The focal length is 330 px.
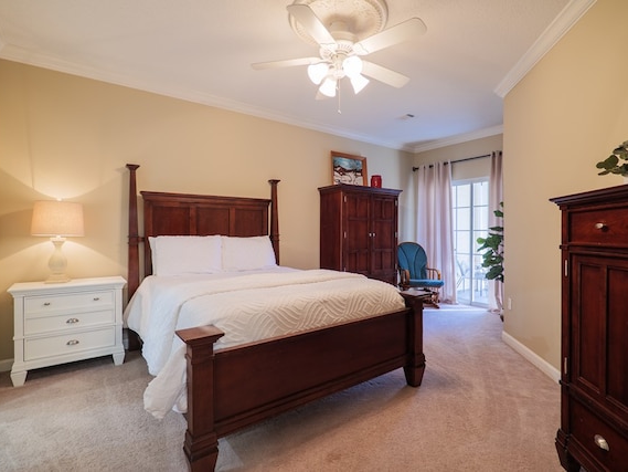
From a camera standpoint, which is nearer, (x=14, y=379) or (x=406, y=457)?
(x=406, y=457)

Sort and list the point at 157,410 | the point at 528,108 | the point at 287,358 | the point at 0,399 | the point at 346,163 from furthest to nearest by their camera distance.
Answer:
the point at 346,163, the point at 528,108, the point at 0,399, the point at 287,358, the point at 157,410

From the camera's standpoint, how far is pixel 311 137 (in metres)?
4.75

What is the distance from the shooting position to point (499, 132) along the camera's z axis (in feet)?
15.7

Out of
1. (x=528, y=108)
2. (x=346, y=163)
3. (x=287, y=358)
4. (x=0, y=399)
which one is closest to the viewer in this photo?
(x=287, y=358)

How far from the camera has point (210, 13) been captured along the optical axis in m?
2.38

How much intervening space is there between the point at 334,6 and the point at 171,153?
7.74 ft

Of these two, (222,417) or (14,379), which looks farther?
(14,379)

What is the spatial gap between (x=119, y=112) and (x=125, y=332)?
7.19ft

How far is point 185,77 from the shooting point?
3.39 m

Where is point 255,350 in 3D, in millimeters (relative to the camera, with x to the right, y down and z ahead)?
(-314, 621, 1781)

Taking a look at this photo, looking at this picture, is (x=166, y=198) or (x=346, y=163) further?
(x=346, y=163)

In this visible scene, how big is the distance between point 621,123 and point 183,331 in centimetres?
277

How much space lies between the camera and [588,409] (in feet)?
4.58

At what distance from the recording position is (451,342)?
11.5 ft

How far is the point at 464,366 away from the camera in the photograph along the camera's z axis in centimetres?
288

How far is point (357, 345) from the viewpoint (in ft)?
7.31

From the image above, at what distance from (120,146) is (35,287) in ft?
4.99

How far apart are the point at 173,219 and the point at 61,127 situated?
1.25 meters

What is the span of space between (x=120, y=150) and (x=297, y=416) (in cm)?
300

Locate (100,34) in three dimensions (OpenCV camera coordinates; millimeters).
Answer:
(-1694, -1601, 2663)

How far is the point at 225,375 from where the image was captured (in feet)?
5.51

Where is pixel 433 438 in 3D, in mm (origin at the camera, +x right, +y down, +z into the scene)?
(694, 1173, 1881)
